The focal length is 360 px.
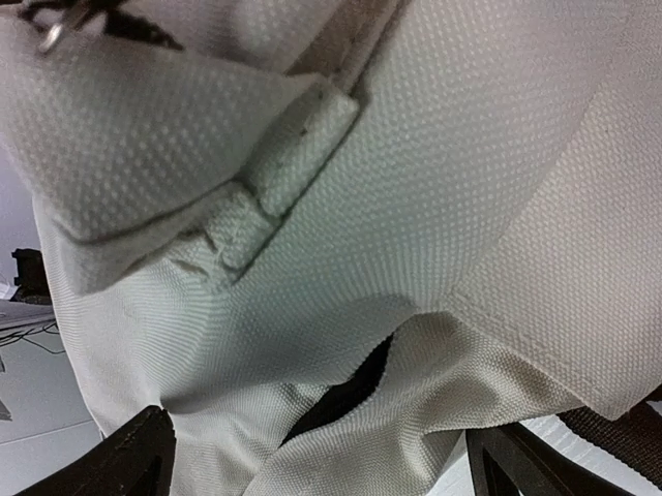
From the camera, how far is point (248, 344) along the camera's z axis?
84 mm

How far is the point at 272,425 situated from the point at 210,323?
41mm

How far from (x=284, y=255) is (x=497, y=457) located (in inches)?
3.06

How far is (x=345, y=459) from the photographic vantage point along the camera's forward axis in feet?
0.303

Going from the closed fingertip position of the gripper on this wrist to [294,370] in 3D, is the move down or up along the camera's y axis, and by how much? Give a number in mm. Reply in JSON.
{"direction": "up", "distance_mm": 20}

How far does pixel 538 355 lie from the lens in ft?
0.238

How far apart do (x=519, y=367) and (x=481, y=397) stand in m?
0.012

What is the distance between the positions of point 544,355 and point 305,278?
2.38 inches

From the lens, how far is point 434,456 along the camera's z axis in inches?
3.52

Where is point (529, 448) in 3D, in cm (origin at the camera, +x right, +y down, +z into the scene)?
(4.7, 4.6, 6.4)

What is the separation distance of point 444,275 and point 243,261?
0.042 meters

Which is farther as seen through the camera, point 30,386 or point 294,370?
point 30,386

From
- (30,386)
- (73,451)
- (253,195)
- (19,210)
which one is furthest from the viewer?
(73,451)

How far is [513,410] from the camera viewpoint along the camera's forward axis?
75 millimetres

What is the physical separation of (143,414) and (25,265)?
21.97 inches

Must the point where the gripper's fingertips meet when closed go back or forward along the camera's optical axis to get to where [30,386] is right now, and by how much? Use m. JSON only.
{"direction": "forward", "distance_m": 0.976}

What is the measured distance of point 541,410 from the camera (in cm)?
7.3

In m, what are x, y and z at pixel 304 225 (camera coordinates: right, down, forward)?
(-0.004, -0.004, 0.069)

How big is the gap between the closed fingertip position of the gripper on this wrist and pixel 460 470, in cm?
7.4

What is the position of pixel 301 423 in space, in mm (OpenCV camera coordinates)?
(-6, 51, 95)

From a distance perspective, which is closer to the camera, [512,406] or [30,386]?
[512,406]

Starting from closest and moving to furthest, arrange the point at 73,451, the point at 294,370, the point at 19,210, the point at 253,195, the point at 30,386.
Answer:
the point at 253,195 < the point at 294,370 < the point at 19,210 < the point at 30,386 < the point at 73,451

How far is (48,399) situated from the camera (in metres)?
1.169

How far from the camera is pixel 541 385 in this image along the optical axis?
74mm

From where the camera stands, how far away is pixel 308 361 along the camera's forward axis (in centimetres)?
8.7

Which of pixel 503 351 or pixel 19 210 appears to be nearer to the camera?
pixel 503 351

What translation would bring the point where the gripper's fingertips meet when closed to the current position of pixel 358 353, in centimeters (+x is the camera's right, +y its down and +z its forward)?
(0.6, -2.6, -0.9)
